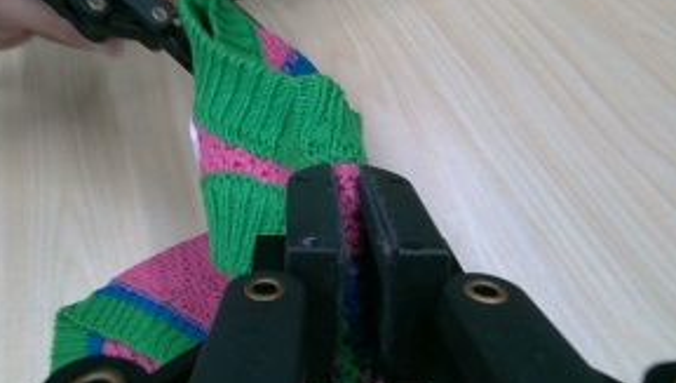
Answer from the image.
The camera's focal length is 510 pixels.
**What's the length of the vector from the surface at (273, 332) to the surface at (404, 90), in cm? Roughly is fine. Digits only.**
25

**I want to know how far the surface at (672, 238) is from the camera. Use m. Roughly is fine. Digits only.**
0.25

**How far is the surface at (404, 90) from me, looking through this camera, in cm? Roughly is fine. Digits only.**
30

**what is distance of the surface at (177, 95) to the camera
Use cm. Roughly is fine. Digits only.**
31

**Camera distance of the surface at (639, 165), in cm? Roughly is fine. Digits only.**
27

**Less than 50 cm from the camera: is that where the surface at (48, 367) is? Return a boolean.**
true

